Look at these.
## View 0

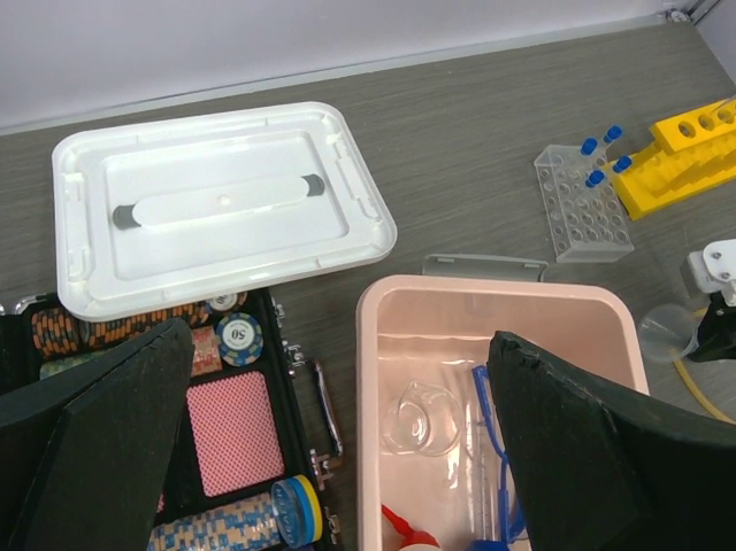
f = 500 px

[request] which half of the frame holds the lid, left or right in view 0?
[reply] Left
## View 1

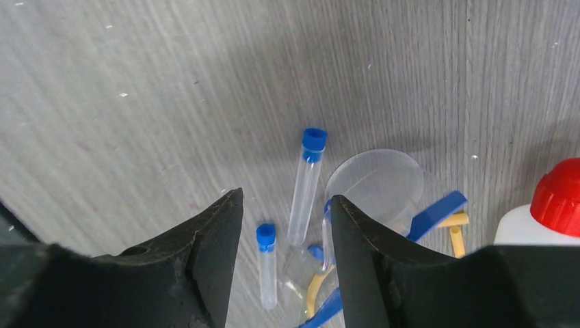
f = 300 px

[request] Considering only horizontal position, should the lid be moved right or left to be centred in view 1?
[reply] Left
